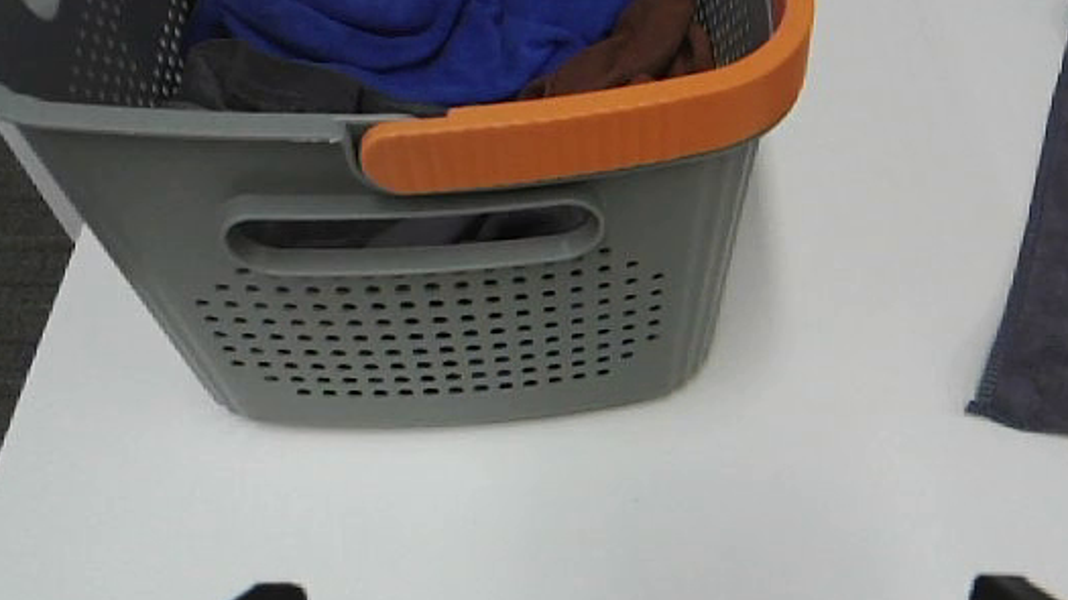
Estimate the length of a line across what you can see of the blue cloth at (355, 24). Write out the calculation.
Actual span ~ 20.3 cm
Edges: (190, 24), (611, 24)
Span in pixels = 611 - 190 = 421 px
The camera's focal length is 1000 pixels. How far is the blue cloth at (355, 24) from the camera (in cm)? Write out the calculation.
Distance = focal length * actual span / span in pixels = 1000 * 20.3 / 421 = 48.2 cm
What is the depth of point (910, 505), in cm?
43.5
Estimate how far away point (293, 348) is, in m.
0.382
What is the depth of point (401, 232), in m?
0.341
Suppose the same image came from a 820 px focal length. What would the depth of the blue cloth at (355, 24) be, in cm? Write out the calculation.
Distance = focal length * actual span / span in pixels = 820 * 20.3 / 421 = 39.5 cm
